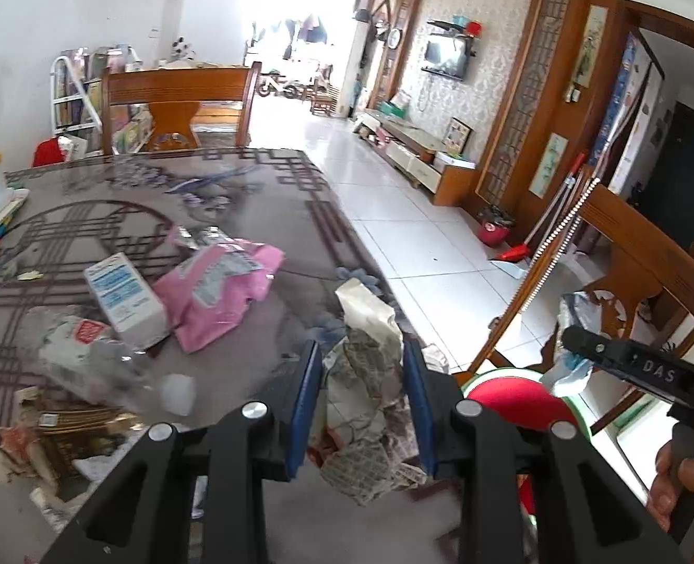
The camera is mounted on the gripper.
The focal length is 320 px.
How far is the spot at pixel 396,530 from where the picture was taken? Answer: Roughly 17.6 centimetres.
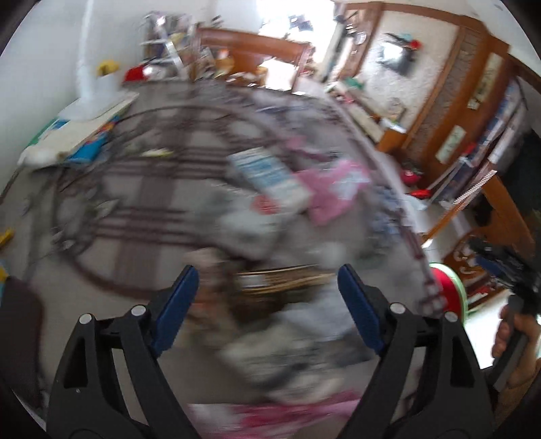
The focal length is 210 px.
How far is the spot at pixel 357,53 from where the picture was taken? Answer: Roughly 284.1 centimetres.
